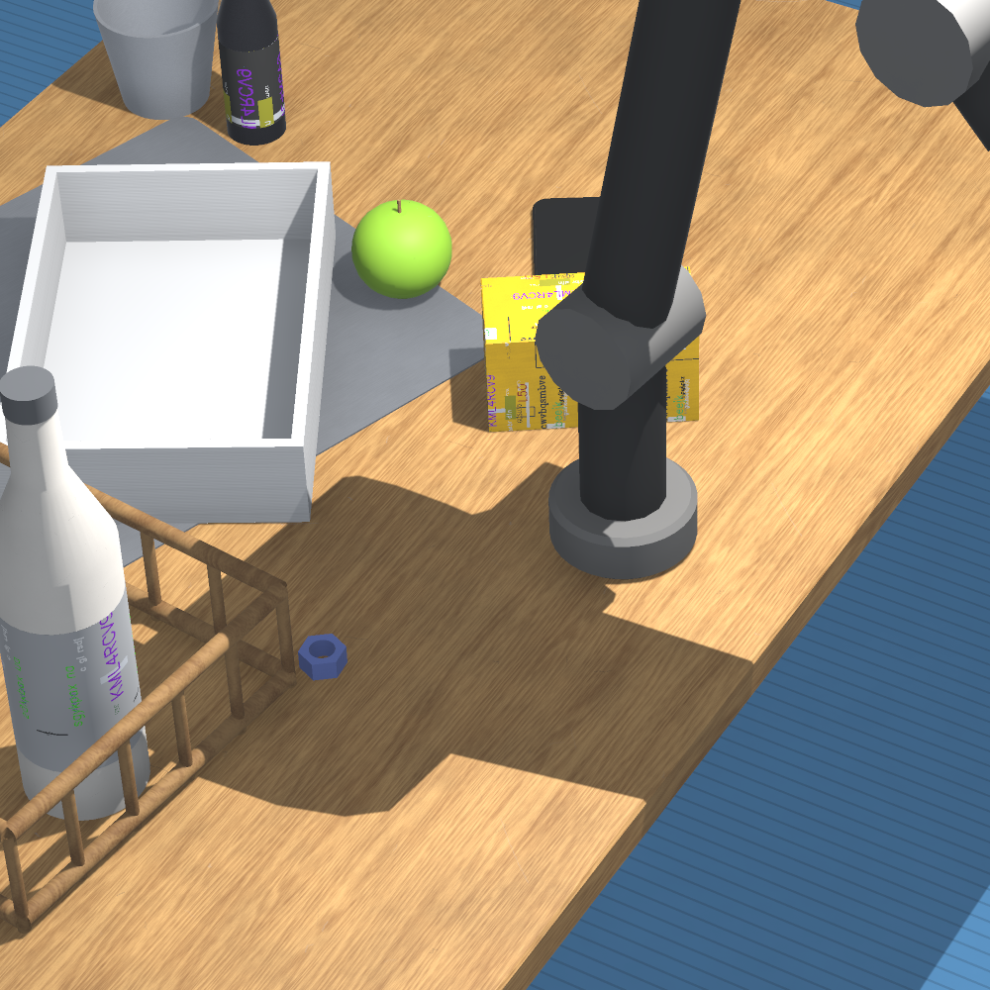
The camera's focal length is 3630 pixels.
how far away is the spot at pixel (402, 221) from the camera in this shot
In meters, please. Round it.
About 2.5 m
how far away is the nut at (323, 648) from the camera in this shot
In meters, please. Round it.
About 2.2 m
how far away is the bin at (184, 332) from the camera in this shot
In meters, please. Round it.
About 2.5 m
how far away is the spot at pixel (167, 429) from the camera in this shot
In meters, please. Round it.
About 2.4 m
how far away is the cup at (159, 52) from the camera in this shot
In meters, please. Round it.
About 2.6 m
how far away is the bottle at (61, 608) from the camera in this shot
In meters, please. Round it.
About 2.0 m
